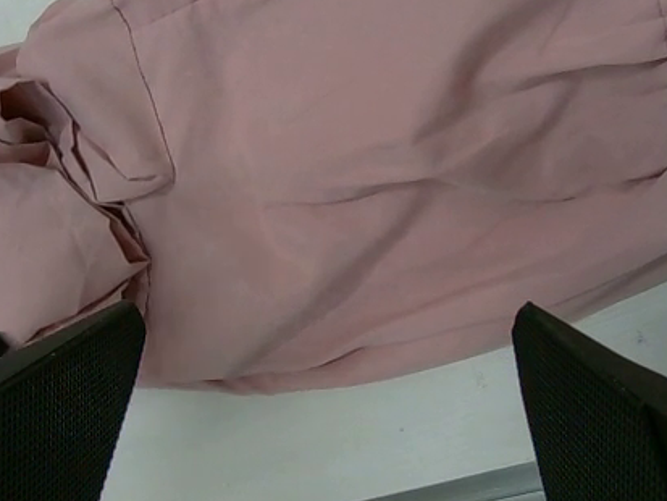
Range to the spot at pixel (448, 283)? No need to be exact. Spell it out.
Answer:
three hundred fifty-four millimetres
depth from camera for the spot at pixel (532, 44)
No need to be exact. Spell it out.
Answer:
two hundred sixty-two millimetres
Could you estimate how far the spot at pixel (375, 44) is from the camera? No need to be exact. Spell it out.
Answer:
two hundred ninety-seven millimetres
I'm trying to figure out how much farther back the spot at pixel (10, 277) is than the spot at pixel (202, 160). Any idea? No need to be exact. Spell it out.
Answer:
ninety-six millimetres
